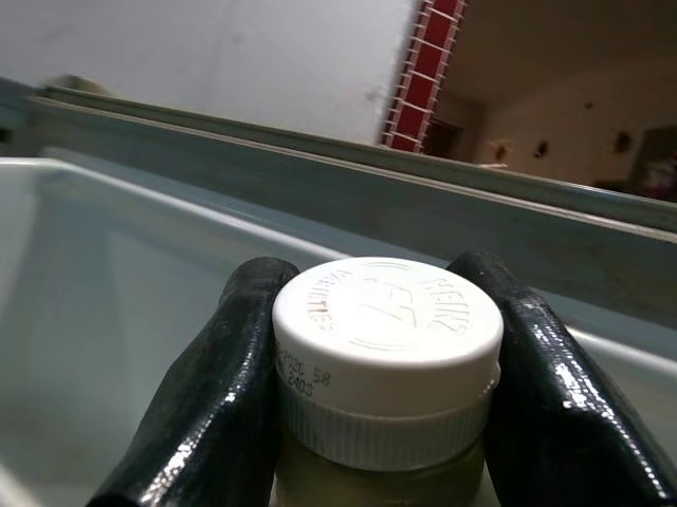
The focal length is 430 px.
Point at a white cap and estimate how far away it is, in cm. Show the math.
Pixel: (388, 342)
Endpoints: (277, 364), (496, 364)
Span in pixels = 496 - 277 = 219 px
Real span ~ 3.2 cm
Depth = focal length * real span / span in pixels = 430 * 3.2 / 219 = 6.3 cm
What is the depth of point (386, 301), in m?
0.07
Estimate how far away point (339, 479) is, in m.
0.06
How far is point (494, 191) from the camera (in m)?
0.17
